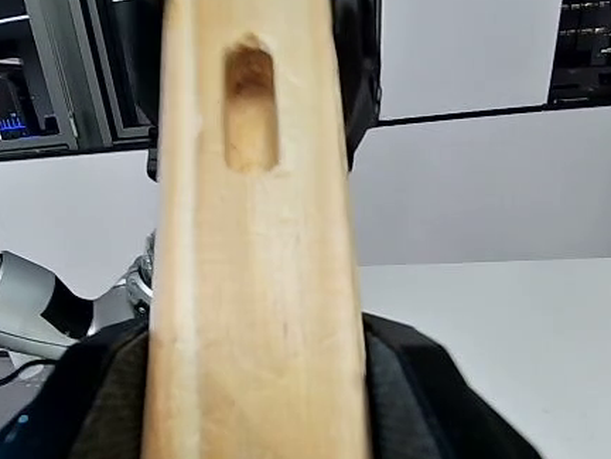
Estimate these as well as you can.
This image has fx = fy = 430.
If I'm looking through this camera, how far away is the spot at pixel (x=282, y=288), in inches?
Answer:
3.2 inches
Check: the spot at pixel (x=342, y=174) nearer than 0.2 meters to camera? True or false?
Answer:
true
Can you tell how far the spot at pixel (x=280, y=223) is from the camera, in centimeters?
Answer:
8.6 centimeters
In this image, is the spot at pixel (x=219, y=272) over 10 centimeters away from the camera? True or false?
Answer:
false
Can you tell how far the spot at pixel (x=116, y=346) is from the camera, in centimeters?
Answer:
6.9 centimeters
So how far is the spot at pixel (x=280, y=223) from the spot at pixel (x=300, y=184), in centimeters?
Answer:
0.9 centimeters
